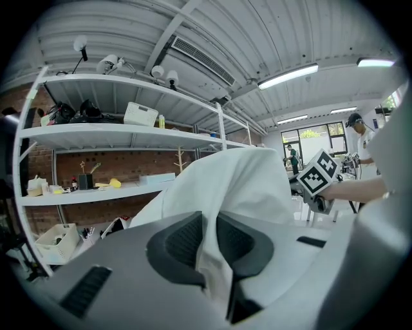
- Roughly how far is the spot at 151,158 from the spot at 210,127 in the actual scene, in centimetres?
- Looks like 124.5 centimetres.
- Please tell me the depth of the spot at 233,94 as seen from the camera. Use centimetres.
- Depth: 205.3 centimetres.
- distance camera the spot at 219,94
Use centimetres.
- It's roughly 170.7 centimetres from the lens.
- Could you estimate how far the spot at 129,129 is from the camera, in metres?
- 0.527 metres, roughly.
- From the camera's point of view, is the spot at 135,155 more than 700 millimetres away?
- yes
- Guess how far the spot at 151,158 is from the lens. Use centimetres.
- Looks like 120.0 centimetres.
